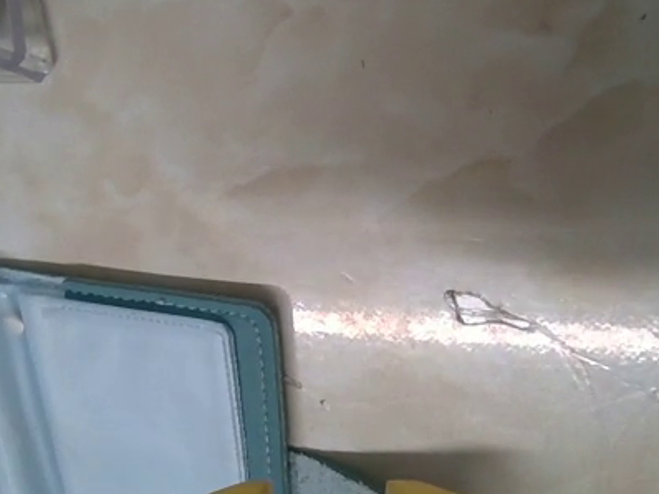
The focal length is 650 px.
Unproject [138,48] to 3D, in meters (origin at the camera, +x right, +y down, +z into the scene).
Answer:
(-0.040, -0.041, 0.136)

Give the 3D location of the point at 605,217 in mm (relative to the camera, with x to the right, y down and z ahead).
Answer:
(49, -5, 115)

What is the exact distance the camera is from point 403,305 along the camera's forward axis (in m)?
0.136

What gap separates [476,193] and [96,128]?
85 mm

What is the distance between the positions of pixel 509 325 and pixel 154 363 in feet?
0.271

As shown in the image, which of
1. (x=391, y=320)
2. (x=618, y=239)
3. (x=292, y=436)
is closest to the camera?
(x=618, y=239)

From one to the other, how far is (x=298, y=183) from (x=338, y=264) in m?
0.019

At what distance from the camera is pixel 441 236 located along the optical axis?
0.127 metres

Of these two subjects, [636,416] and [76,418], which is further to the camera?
[76,418]

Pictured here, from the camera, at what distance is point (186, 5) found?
129mm

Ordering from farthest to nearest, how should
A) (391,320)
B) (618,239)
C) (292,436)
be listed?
(292,436) → (391,320) → (618,239)

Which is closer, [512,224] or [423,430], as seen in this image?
[512,224]

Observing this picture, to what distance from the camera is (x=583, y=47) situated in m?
0.107

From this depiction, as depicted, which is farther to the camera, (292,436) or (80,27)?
(292,436)

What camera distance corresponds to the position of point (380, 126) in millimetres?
124

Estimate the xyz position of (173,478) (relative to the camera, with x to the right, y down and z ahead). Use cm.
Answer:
(-4.1, 6.1, 16.9)

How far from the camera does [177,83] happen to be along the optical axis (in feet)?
0.444

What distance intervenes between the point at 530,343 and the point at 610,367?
0.015 meters

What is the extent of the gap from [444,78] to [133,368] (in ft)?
0.327

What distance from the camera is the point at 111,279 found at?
0.161 metres

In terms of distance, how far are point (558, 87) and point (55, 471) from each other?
0.166 m

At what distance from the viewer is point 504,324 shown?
0.424 ft

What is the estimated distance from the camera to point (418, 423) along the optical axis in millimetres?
145
